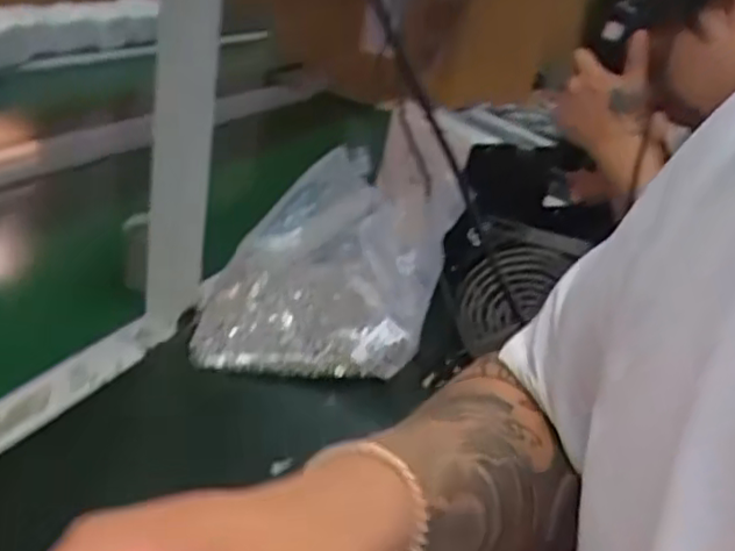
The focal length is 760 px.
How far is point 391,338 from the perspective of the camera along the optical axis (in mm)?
567

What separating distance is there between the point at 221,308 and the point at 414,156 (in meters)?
0.271

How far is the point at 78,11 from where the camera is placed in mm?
1484

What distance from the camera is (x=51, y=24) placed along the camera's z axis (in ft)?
4.733

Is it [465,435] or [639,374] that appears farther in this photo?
[465,435]

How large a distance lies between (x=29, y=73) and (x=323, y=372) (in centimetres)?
109.2

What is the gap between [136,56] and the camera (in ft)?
5.666

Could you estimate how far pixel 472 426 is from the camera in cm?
34.6

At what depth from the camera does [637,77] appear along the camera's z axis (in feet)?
2.861

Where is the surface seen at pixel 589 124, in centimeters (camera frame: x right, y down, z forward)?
(25.2, -17.2, 88.6)

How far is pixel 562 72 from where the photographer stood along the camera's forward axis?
1803mm

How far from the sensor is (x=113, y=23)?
1595mm

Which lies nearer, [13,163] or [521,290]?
[521,290]

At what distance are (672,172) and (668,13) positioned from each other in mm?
631

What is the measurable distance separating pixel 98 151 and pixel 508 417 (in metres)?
0.899

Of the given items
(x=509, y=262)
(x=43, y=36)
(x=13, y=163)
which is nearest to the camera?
(x=509, y=262)

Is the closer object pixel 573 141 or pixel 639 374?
pixel 639 374

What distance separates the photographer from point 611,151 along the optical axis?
3.015ft

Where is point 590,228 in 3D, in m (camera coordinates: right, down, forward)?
(0.259, -0.055, 0.907)

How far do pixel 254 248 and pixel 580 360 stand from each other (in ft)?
1.198

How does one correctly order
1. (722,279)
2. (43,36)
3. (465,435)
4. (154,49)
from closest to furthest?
(722,279) < (465,435) < (43,36) < (154,49)

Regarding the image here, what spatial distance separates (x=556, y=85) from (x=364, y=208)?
122.1 cm

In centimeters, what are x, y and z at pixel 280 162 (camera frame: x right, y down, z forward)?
(-13.0, -16.9, 113.5)
